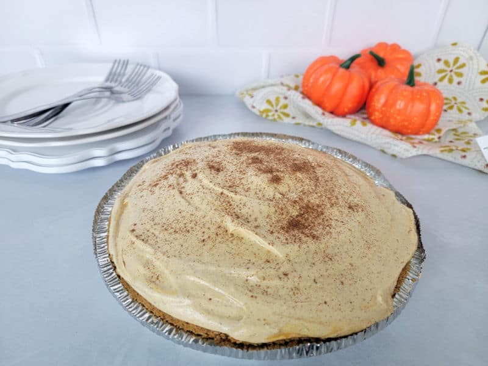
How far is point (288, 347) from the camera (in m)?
0.179
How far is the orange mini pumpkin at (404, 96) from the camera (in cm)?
37.4
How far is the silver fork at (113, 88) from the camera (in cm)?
36.3
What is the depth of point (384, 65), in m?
0.427
